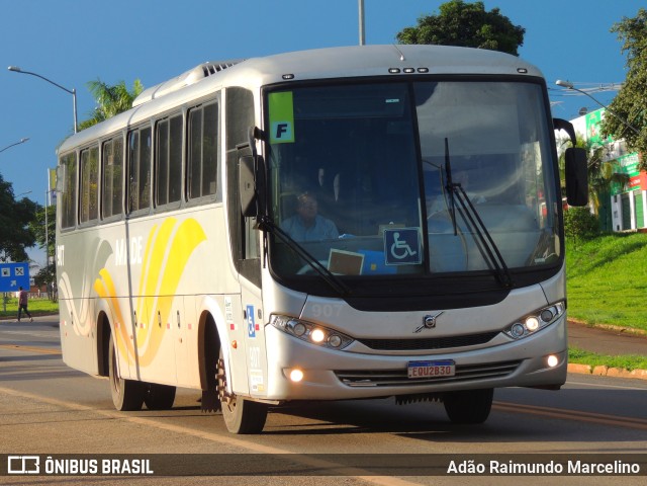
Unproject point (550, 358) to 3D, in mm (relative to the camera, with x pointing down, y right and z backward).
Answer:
(945, 1852, -11203)

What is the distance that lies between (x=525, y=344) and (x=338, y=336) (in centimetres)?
153

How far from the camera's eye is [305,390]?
10852 millimetres

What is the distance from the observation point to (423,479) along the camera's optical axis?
352 inches

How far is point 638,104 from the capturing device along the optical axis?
42.2 m

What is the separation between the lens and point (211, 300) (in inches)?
489

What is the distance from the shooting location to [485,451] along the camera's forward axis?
10.4m

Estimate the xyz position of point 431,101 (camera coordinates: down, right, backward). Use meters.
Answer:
(-1.17, 0.90, -11.43)

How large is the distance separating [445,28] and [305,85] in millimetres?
49357

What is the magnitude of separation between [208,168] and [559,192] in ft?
10.5

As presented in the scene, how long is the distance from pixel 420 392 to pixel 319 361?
33.0 inches

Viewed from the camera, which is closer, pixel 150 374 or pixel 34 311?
pixel 150 374

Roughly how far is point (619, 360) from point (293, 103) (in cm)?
1104

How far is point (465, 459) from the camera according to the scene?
9977 millimetres

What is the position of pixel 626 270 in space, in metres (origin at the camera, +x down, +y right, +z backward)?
(1.09, 11.90, -53.94)

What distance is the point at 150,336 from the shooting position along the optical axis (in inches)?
571

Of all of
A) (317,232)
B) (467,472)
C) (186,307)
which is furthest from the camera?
(186,307)

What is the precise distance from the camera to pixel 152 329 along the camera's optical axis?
47.3 feet

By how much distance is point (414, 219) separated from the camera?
11.1 metres

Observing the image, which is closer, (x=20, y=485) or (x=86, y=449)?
(x=20, y=485)

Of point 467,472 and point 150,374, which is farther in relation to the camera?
point 150,374

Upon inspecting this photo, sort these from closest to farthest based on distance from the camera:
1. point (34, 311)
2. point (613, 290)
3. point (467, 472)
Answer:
point (467, 472) < point (613, 290) < point (34, 311)

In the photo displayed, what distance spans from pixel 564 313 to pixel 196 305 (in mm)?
3534
